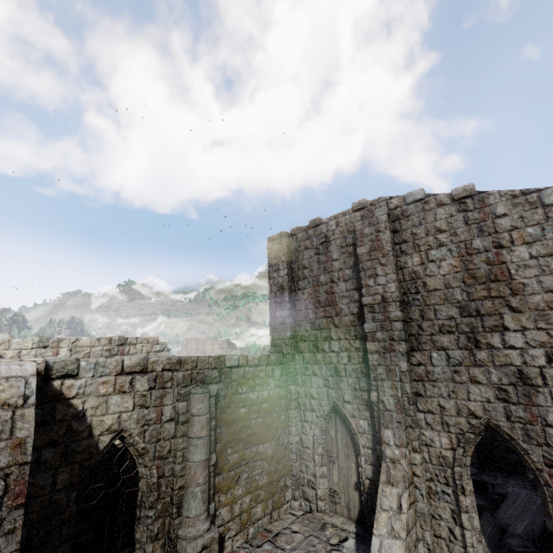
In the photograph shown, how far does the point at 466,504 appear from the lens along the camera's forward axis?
304 inches

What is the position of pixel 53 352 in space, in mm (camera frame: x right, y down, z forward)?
(-7807, 2643, 9664)

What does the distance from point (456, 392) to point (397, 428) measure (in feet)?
6.79

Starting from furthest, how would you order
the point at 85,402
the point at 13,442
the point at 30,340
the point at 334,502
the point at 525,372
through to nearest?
the point at 334,502 → the point at 30,340 → the point at 525,372 → the point at 85,402 → the point at 13,442

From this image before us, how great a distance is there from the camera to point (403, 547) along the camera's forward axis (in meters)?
7.12

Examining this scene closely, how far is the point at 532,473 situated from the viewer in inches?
280

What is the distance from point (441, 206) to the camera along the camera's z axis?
31.1ft

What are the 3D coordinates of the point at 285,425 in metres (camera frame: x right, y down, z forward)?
(0.38, 6.29, 11.67)

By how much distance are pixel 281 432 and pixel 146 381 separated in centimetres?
627

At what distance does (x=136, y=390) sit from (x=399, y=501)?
8.02 m

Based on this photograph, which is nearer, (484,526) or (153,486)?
(153,486)

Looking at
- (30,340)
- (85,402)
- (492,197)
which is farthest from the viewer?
(30,340)

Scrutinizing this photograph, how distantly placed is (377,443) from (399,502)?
1916mm

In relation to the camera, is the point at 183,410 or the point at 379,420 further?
the point at 379,420

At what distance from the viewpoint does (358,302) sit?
10.9 m

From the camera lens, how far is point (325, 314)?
11.9 metres

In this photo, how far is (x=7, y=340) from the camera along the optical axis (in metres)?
8.84

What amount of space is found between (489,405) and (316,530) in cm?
729

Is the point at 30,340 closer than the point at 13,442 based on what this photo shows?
No

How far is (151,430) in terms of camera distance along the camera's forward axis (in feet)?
25.7

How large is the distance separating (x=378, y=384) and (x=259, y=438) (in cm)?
491

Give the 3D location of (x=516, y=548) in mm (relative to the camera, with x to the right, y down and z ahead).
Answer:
(6958, 7886, 8023)

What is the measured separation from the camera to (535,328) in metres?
7.39
